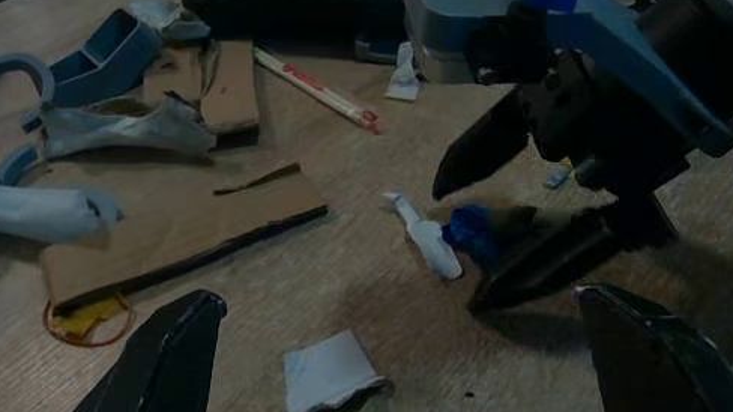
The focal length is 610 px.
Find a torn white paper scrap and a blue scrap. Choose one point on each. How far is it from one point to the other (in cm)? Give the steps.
Torn white paper scrap: at (331, 373), depth ≈ 25.1 cm
Blue scrap: at (472, 232), depth ≈ 28.9 cm
Difference in the image plane ≈ 8.8 cm
Depth difference = 28.9 − 25.1 = 3.8 cm
Total distance = √(difference in the image plane² + depth difference²) = √(8.8² + 3.8²) = 9.6 cm
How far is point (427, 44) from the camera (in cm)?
18.6
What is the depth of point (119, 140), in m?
0.374
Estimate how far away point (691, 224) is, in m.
0.299
